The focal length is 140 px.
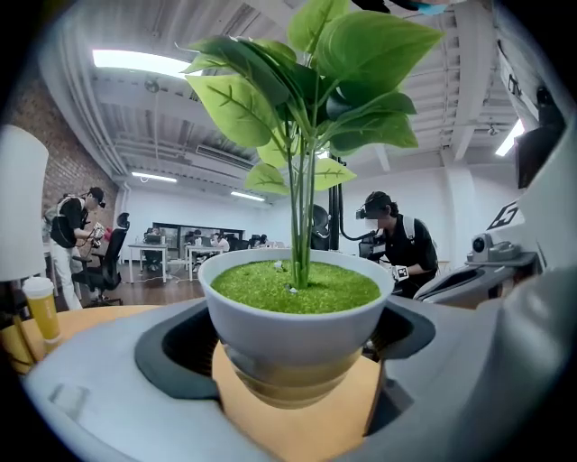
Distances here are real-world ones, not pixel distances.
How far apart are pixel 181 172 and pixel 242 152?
2616 mm

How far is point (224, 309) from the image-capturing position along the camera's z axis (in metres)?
0.07

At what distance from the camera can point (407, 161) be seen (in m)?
2.52

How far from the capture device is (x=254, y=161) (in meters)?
3.33

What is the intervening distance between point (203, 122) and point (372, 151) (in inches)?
134.53

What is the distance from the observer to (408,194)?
2554 millimetres

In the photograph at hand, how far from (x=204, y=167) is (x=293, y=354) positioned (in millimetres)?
3870

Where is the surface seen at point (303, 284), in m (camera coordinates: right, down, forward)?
(0.010, 0.050, 0.117)

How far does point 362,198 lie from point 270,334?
3802 millimetres

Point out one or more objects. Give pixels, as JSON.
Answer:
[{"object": "white pot", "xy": [294, 321]}]

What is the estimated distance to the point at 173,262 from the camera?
3.70m

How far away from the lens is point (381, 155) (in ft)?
7.50

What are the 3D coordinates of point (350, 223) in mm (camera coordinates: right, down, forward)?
(1525, -136, 3461)

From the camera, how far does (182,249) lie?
13.849 feet

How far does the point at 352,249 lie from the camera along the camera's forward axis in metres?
3.33

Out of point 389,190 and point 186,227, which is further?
point 186,227

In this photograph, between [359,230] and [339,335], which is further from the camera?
[359,230]
